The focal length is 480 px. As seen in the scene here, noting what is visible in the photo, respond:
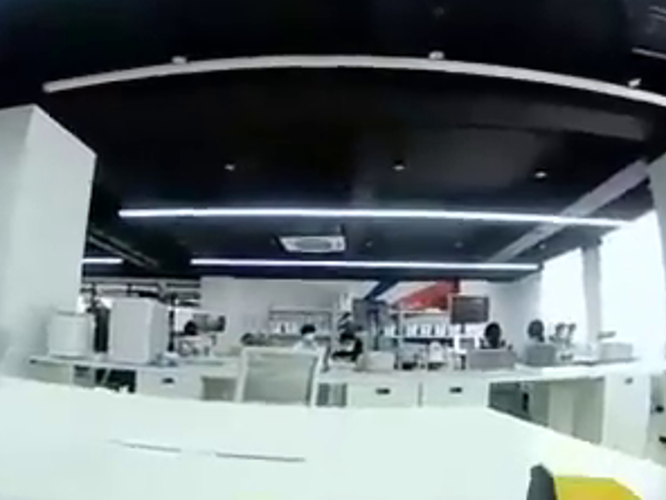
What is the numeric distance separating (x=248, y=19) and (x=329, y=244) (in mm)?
3026

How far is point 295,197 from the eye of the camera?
195.36 inches

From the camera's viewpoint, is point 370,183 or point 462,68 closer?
point 462,68

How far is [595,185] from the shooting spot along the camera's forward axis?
15.152 ft

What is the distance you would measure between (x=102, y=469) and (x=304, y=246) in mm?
4758

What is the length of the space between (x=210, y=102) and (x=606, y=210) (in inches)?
185.68

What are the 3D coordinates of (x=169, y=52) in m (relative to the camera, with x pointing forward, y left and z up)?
(2.707, 0.993, 1.267)

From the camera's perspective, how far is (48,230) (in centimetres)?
305.3

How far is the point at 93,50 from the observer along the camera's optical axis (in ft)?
8.452

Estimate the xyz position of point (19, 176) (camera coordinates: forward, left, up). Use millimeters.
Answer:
(2709, 2118, 530)

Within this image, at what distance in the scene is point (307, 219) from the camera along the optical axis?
205.59 inches

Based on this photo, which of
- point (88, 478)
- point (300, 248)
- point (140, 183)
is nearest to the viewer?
point (88, 478)

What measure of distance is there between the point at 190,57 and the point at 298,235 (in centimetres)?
275.5

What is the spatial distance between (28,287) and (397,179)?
11.144ft

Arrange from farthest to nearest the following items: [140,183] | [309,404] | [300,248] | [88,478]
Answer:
[300,248] > [140,183] > [309,404] > [88,478]

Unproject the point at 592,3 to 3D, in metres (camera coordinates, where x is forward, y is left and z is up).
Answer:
(2.232, -1.597, 1.437)

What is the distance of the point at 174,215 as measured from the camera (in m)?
5.007

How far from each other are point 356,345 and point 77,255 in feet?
10.115

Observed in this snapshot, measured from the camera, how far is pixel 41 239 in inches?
116.66

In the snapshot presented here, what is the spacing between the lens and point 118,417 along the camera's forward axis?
789mm

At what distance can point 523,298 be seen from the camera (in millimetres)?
5613

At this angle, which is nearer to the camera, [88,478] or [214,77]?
[88,478]

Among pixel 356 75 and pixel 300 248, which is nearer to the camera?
pixel 356 75
